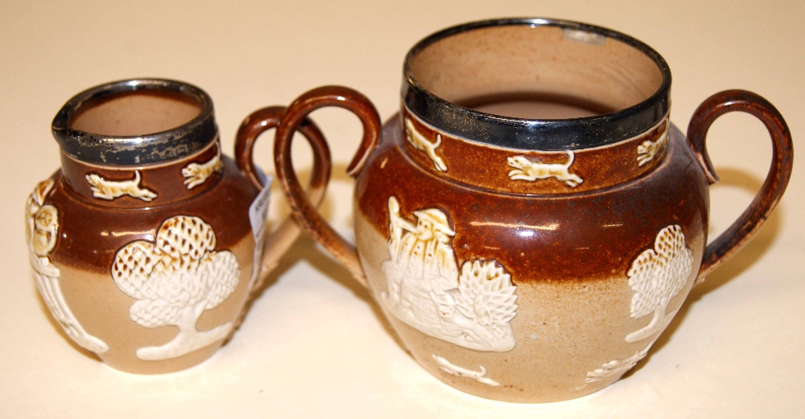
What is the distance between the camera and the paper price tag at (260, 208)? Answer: Somewhere near 48.6 centimetres.
